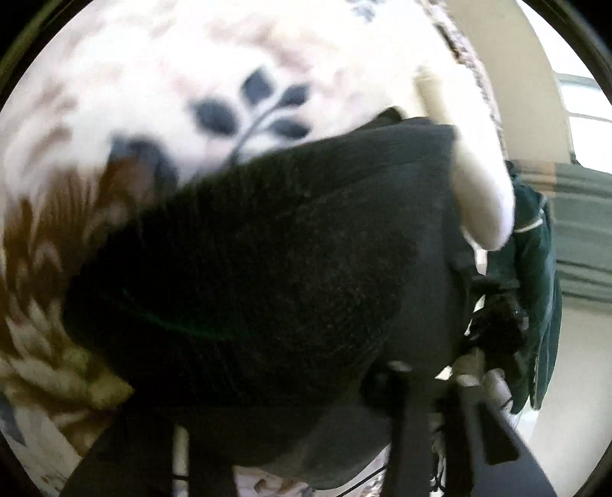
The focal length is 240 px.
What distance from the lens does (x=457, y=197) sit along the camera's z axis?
255mm

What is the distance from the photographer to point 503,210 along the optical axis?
0.237 meters

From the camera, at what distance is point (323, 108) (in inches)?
4.65

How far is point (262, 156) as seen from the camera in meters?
0.099

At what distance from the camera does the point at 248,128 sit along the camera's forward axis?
93 mm

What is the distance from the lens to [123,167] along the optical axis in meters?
0.063

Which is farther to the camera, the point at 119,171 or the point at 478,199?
the point at 478,199

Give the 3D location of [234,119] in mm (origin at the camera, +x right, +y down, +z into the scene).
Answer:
(-33, -62, 88)

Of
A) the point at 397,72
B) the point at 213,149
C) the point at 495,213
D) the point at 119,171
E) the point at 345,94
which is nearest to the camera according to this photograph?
the point at 119,171

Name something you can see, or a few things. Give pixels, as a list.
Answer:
- floral blanket (161, 77)
- dark garment (268, 275)

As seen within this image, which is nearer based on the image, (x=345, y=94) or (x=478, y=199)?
(x=345, y=94)

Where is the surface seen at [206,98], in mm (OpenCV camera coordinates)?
(-44, -69, 77)

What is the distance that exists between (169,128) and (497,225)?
0.353 metres

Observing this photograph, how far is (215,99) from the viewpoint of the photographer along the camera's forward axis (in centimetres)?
8.0

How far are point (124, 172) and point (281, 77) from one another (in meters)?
0.091

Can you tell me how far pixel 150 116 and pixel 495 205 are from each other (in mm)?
349

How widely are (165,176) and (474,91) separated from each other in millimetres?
390

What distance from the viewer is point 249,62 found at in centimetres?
8.4
